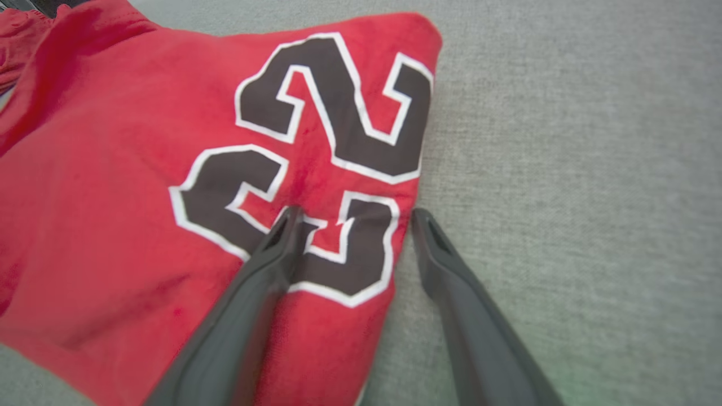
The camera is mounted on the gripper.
**Guess how far the surface at column 332, row 48 is from the lens.**
I'd say 3.8 in.

**Which is nearer in depth, the surface at column 89, row 278 or the surface at column 466, row 47?**
The surface at column 89, row 278.

**What's the z-distance of the surface at column 559, row 277 from the camera?**
I'd estimate 3.1 in.

